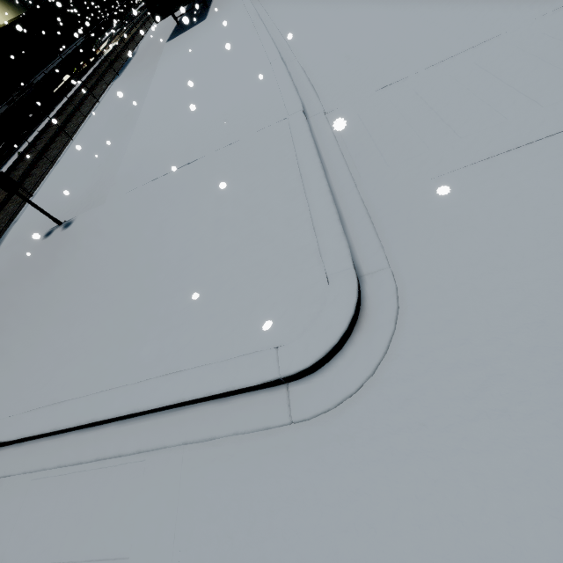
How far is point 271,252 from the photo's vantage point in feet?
13.0

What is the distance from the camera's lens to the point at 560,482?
2.01 meters

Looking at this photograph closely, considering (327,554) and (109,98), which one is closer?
(327,554)

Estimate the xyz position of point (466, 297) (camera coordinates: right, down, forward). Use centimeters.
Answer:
(192, 17, 292)

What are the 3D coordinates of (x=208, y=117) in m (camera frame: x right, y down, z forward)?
(-1.99, -4.46, 7.64)

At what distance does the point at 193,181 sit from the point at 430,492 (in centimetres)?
614

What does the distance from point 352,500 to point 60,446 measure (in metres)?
3.82

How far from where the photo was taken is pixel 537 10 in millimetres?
5113

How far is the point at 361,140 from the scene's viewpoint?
16.4 ft

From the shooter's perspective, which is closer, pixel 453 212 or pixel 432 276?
pixel 432 276

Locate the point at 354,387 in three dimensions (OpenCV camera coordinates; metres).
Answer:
(0.72, 1.05, 2.79)

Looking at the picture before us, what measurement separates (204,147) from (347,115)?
331 cm

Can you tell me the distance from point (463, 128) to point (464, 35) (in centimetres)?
307

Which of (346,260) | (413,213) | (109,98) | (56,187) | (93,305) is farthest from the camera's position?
(109,98)

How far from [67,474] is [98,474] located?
54cm

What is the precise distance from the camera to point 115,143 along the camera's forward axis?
428 inches

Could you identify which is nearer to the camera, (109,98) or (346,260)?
(346,260)

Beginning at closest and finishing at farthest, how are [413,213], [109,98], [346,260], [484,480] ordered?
[484,480] → [346,260] → [413,213] → [109,98]

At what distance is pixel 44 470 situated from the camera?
145 inches

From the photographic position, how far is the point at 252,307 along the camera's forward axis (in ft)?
11.6

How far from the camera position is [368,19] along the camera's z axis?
25.7 feet

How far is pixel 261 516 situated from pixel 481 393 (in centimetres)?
225

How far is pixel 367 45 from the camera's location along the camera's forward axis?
23.0 ft
